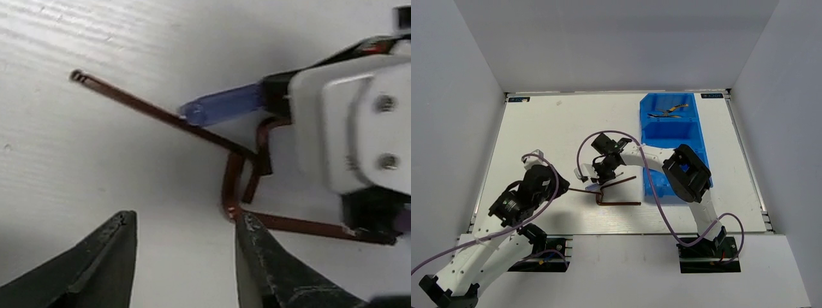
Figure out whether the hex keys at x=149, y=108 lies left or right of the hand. left
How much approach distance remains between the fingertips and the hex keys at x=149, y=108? 13.2cm
